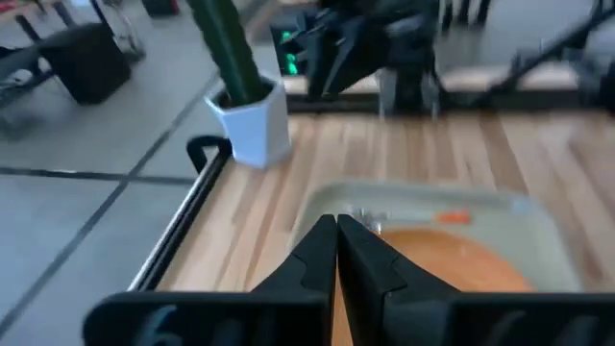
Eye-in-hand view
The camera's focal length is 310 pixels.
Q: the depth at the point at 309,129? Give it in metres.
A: Close to 0.668 metres.
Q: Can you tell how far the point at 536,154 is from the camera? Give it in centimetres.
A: It's roughly 52.2 centimetres from the lens.
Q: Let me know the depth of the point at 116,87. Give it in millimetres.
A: 2772 millimetres from the camera.
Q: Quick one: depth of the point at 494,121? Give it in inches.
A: Estimated at 23.5 inches.
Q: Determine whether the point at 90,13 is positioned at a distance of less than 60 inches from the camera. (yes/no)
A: no
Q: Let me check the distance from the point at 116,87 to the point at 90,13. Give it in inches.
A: I'd say 43.6 inches.
